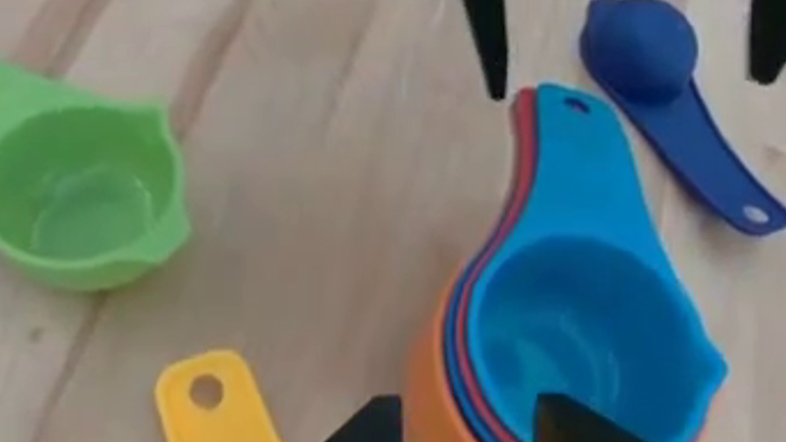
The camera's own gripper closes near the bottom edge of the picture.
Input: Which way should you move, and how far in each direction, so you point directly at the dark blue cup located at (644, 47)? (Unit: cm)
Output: right by 9.5, up by 4.4
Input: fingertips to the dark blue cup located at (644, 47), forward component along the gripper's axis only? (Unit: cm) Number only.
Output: 23.7
